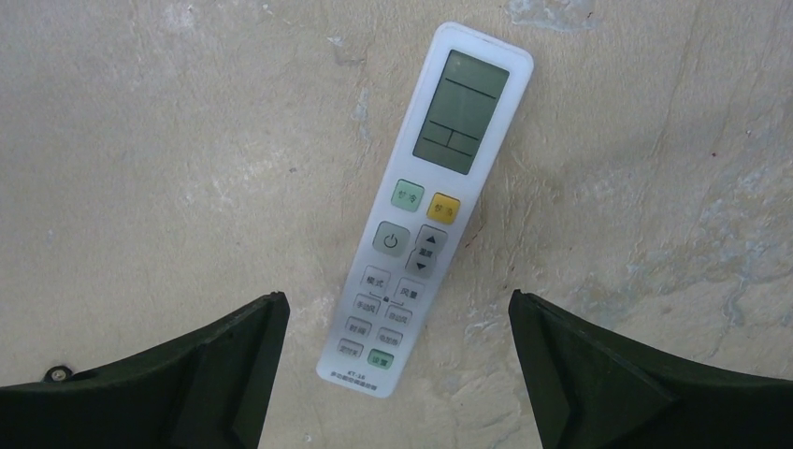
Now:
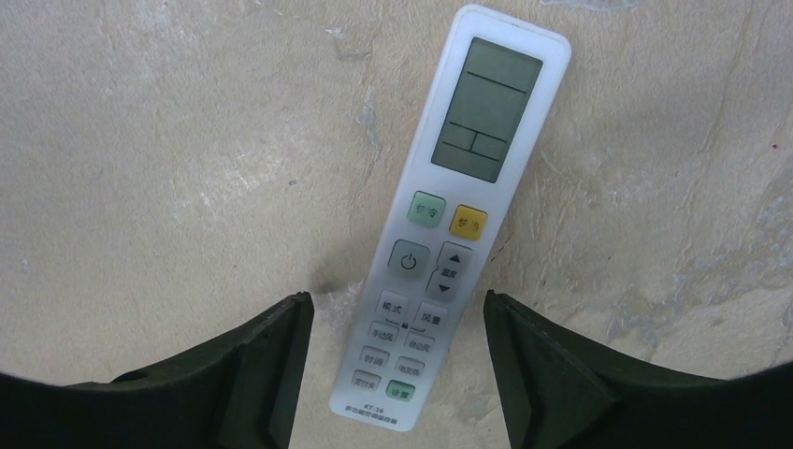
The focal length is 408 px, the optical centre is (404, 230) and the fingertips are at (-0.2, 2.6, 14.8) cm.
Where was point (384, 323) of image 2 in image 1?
[368, 296]
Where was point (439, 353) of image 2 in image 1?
[415, 325]
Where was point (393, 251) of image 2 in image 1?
[377, 231]
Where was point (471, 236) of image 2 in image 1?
[446, 220]
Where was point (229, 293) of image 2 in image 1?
[231, 267]
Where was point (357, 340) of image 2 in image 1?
[344, 310]
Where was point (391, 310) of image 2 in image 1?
[374, 284]
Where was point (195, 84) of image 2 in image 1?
[212, 80]
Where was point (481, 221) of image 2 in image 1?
[454, 207]
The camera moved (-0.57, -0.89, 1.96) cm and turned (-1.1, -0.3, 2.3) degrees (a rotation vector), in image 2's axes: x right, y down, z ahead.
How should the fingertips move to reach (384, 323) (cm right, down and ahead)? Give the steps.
In image 1: (368, 296)
Lens distortion: small
Without the rotation = (368, 296) rotated by (1.1, 0.3, -2.3) degrees = (373, 289)
Parallax in y = 289 - 323 = -34 px
Pixels from centre = 289 - 230 = 59 px
Depth = (focal length * move down - pixels from centre * move ahead) / parallax = (408 * (-0.89) - 59 * 1.96) / (-34) = (-363.12 - 115.64) / (-34) = -478.76 / (-34) = 14.1 cm
Right of the camera = (x - centre x) * depth / focal length = (384 - 404) * 14.1 / 408 = -0.7 cm
Down from the camera = (y - centre y) * depth / focal length = (323 - 230) * 14.1 / 408 = 3.2 cm
Offset = (right, down, depth) - fingertips = (-0.7, 3.2, 14.1) - (-0.2, 2.6, 14.8) = (-0.5, 0.6, -0.7) cm
Between the fingers? yes
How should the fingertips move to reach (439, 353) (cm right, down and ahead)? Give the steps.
In image 1: (415, 325)
Lens distortion: small
Without the rotation = (415, 325) rotated by (1.1, 0.3, -2.3) degrees = (421, 316)
Parallax in y = 316 - 353 = -37 px
Pixels from centre = 316 - 230 = 86 px
Depth = (focal length * move down - pixels from centre * move ahead) / parallax = (408 * (-0.89) - 86 * 1.96) / (-37) = (-363.12 - 168.56) / (-37) = -531.68 / (-37) = 14.4 cm
Right of the camera = (x - centre x) * depth / focal length = (439 - 404) * 14.4 / 408 = 1.2 cm
Down from the camera = (y - centre y) * depth / focal length = (353 - 230) * 14.4 / 408 = 4.3 cm
Offset = (right, down, depth) - fingertips = (1.2, 4.3, 14.4) - (-0.2, 2.6, 14.8) = (1.4, 1.7, -0.4) cm
Between the fingers? yes
